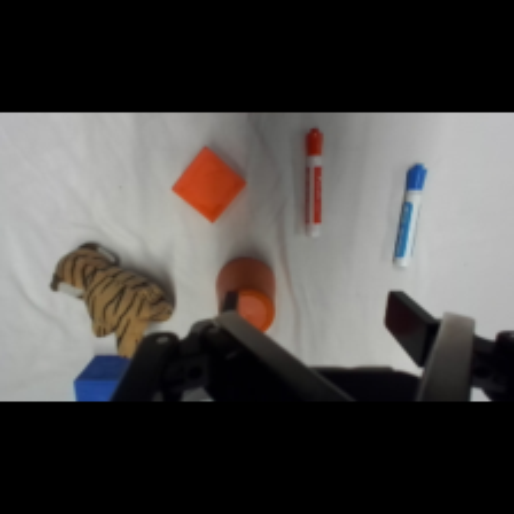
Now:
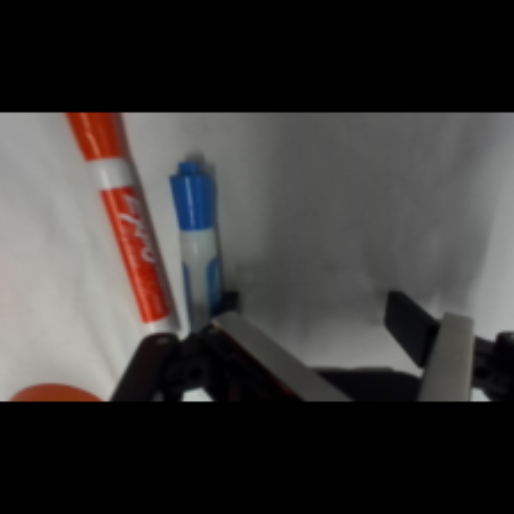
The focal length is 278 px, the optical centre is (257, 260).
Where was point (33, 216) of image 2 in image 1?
[272, 176]
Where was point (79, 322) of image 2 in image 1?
[275, 225]
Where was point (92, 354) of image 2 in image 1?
[276, 241]
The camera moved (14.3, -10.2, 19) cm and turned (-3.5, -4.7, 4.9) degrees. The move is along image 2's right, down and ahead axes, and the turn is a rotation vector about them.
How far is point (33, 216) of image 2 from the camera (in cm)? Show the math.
Same point in image 1: (272, 176)
Lens distortion: small
Corrected for the turn = (272, 176) rotated by (3.5, 4.7, -4.9) degrees = (287, 154)
Parallax in x = 287 - 33 = 254 px
Pixels from centre = 287 - 257 = 30 px
Depth = (focal length * move right - pixels from centre * move ahead) / parallax = (278 * 14.3 - 30 * 19) / 254 = (3975.4 - 570) / 254 = 3405.4 / 254 = 13.4 cm
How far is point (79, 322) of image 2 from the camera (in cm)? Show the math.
Same point in image 1: (275, 225)
Lens distortion: small
Corrected for the turn = (275, 225) rotated by (3.5, 4.7, -4.9) degrees = (294, 205)
Parallax in x = 294 - 79 = 215 px
Pixels from centre = 294 - 257 = 37 px
Depth = (focal length * move right - pixels from centre * move ahead) / parallax = (278 * 14.3 - 37 * 19) / 215 = (3975.4 - 703) / 215 = 3272.4 / 215 = 15.2 cm
